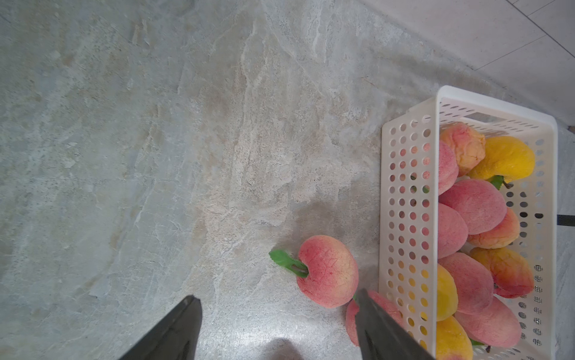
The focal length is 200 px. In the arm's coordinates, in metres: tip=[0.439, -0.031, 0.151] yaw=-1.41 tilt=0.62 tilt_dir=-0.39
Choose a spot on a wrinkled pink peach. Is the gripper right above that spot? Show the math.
Wrinkled pink peach: at (328, 285)
Going straight down, the gripper lands at: (238, 241)
Gap right in the image ≈ 0.074 m
Gap up in the image ≈ -0.031 m
Image right, in the arm's axes = (cos(yaw), sin(yaw)) = (cos(-1.41), sin(-1.41)) = (0.160, -0.987)
Image up, in the arm's axes = (-sin(yaw), cos(yaw)) = (0.987, 0.160)
Move = gap right × image right + gap up × image up = 0.074 × (0.160, -0.987) + (-0.031) × (0.987, 0.160) = (-0.019, -0.078) m
New position = tip + move = (0.439, -0.031) + (-0.019, -0.078) = (0.420, -0.109) m
Length of the move = √((-0.019)² + (-0.078)²) = 0.080 m
Lined up (within 0.02 m)? 0.080 ≥ 0.02, so no
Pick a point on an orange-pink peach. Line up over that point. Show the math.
Orange-pink peach: at (508, 266)
Going straight down, the gripper lands at: (238, 241)
Gap right in the image ≈ 0.371 m
Gap up in the image ≈ -0.048 m
Image right, in the arm's axes = (cos(yaw), sin(yaw)) = (cos(-1.41), sin(-1.41)) = (0.160, -0.987)
Image up, in the arm's axes = (-sin(yaw), cos(yaw)) = (0.987, 0.160)
Move = gap right × image right + gap up × image up = 0.371 × (0.160, -0.987) + (-0.048) × (0.987, 0.160) = (0.012, -0.374) m
New position = tip + move = (0.439, -0.031) + (0.012, -0.374) = (0.451, -0.405) m
Length of the move = √(0.012² + (-0.374)²) = 0.374 m
Lined up to begin with (within 0.02 m)? 0.374 ≥ 0.02, so no
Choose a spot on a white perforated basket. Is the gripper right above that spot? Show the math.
White perforated basket: at (410, 134)
Going straight down, the gripper lands at: (238, 241)
Gap right in the image ≈ 0.196 m
Gap up in the image ≈ 0.116 m
Image right, in the arm's axes = (cos(yaw), sin(yaw)) = (cos(-1.41), sin(-1.41)) = (0.160, -0.987)
Image up, in the arm's axes = (-sin(yaw), cos(yaw)) = (0.987, 0.160)
Move = gap right × image right + gap up × image up = 0.196 × (0.160, -0.987) + 0.116 × (0.987, 0.160) = (0.146, -0.175) m
New position = tip + move = (0.439, -0.031) + (0.146, -0.175) = (0.585, -0.206) m
Length of the move = √(0.146² + (-0.175)²) = 0.228 m
Lined up (within 0.02 m)? 0.228 ≥ 0.02, so no
